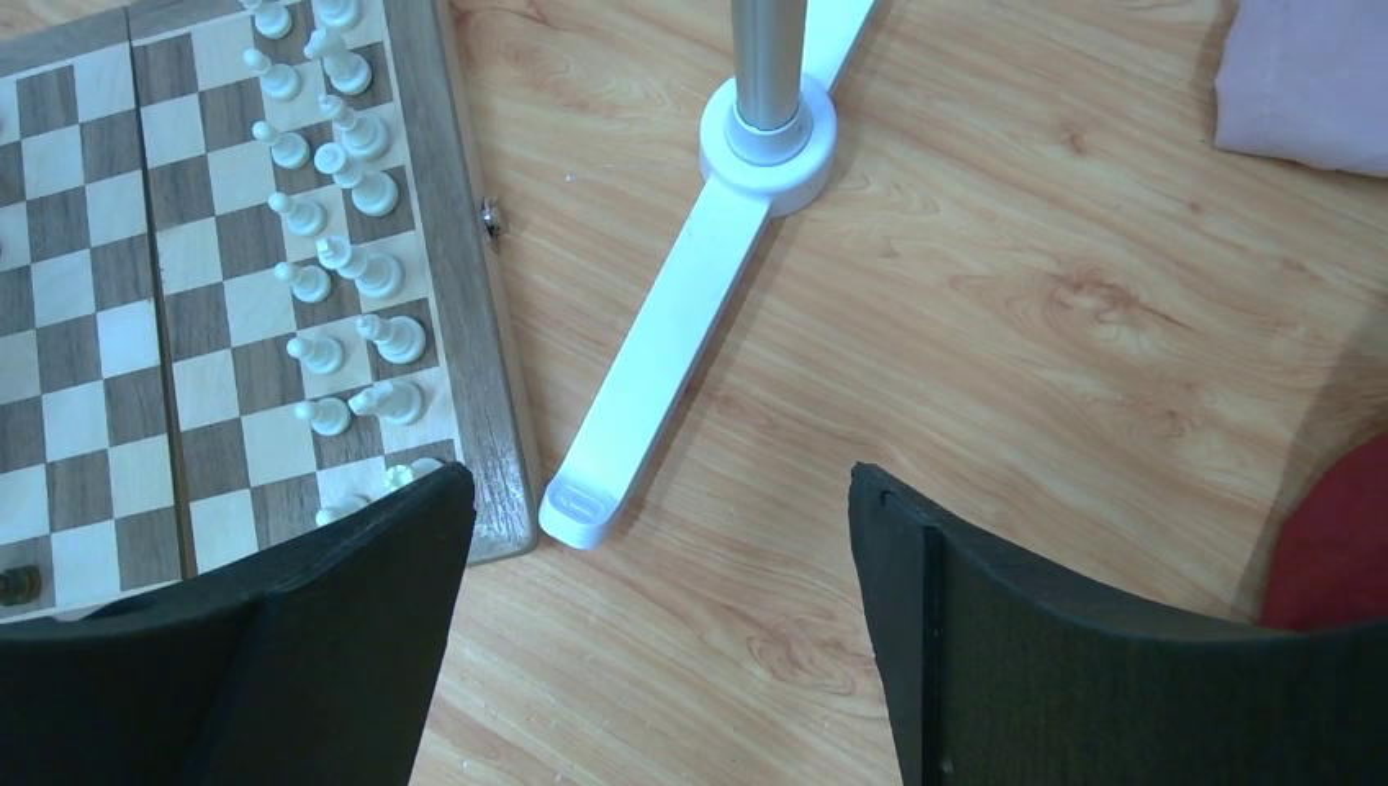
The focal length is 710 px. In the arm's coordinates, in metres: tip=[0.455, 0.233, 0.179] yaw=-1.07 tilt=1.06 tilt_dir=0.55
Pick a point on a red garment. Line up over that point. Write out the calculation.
Red garment: at (1328, 577)
Where the gripper would land: (705, 503)
Error right in the image: about 0.232 m
Error up in the image: about -0.027 m
Image right, in the arm's axes = (cos(yaw), sin(yaw)) = (cos(-1.07), sin(-1.07)) = (0.480, -0.877)
Image up, in the arm's axes = (-sin(yaw), cos(yaw)) = (0.877, 0.480)
Move = error right * image right + error up * image up = 0.232 * (0.480, -0.877) + (-0.027) * (0.877, 0.480) = (0.088, -0.216) m
Goal = tip + move = (0.455, 0.233) + (0.088, -0.216) = (0.543, 0.017) m
Length of the move = sqrt(0.088^2 + (-0.216)^2) = 0.233 m
Lined up before moving (within 0.02 m)? 0.233 >= 0.02, so no
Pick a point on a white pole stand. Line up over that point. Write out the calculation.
White pole stand: at (768, 167)
Where the gripper would land: (705, 503)
Error right in the image: about 0.028 m
Error up in the image: about 0.134 m
Image right, in the arm's axes = (cos(yaw), sin(yaw)) = (cos(-1.07), sin(-1.07)) = (0.480, -0.877)
Image up, in the arm's axes = (-sin(yaw), cos(yaw)) = (0.877, 0.480)
Move = error right * image right + error up * image up = 0.028 * (0.480, -0.877) + 0.134 * (0.877, 0.480) = (0.131, 0.040) m
Goal = tip + move = (0.455, 0.233) + (0.131, 0.040) = (0.586, 0.273) m
Length of the move = sqrt(0.131^2 + 0.040^2) = 0.137 m
Lined up before moving (within 0.02 m)? 0.137 >= 0.02, so no
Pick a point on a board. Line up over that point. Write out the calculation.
Board: at (257, 470)
Where the gripper would land: (705, 503)
Error right in the image: about -0.187 m
Error up in the image: about 0.012 m
Image right, in the arm's axes = (cos(yaw), sin(yaw)) = (cos(-1.07), sin(-1.07)) = (0.480, -0.877)
Image up, in the arm's axes = (-sin(yaw), cos(yaw)) = (0.877, 0.480)
Move = error right * image right + error up * image up = -0.187 * (0.480, -0.877) + 0.012 * (0.877, 0.480) = (-0.079, 0.170) m
Goal = tip + move = (0.455, 0.233) + (-0.079, 0.170) = (0.376, 0.403) m
Length of the move = sqrt((-0.079)^2 + 0.170^2) = 0.187 m
Lined up before moving (within 0.02 m)? 0.187 >= 0.02, so no
